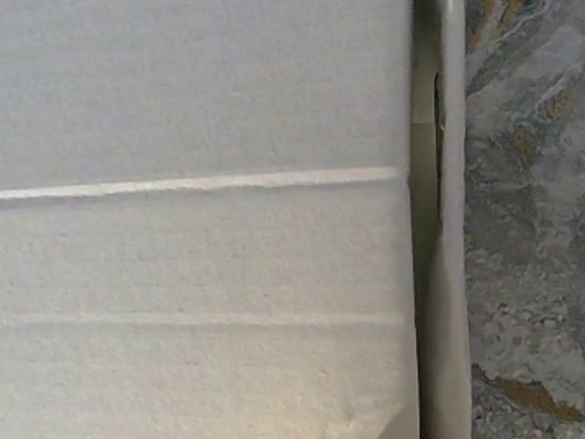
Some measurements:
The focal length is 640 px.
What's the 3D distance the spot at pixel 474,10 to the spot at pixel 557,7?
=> approx. 1.5cm
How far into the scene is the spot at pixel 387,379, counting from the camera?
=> approx. 11.2cm
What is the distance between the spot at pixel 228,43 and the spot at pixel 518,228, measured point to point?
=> approx. 6.6cm
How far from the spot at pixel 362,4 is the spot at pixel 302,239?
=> approx. 4.5cm
